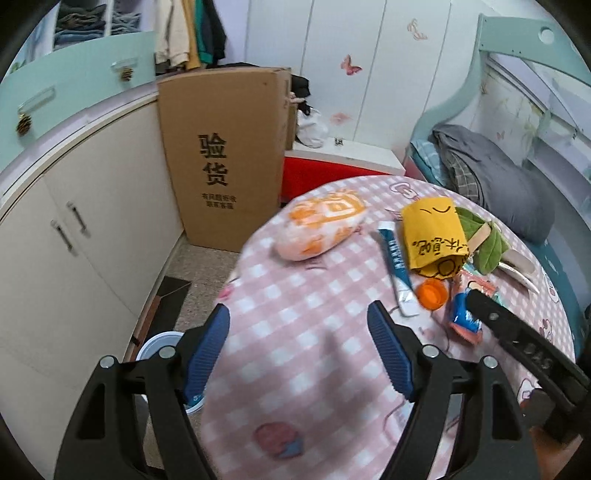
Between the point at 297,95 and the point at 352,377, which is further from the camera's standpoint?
the point at 297,95

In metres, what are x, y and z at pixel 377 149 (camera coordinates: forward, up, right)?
(1.266, 0.608, 0.501)

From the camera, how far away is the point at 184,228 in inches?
41.84

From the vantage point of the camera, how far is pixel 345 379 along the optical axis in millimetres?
136

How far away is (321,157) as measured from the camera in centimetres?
112.3

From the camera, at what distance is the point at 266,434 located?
0.10 m

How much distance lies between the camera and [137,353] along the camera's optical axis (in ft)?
2.21

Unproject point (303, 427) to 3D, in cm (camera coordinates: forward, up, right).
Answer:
(11.1, -11.4, 0.4)

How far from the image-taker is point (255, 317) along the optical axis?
6.40 inches

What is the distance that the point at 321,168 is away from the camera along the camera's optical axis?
44.69 inches

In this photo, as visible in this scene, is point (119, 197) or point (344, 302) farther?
point (119, 197)

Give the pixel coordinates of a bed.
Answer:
[516, 177]

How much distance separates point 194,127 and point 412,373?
0.84 meters

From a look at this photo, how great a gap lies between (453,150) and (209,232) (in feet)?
4.35

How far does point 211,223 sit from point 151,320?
520mm

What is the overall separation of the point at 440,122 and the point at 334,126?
2.333 ft

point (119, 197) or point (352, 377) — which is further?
point (119, 197)

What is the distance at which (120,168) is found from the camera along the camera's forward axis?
525 millimetres
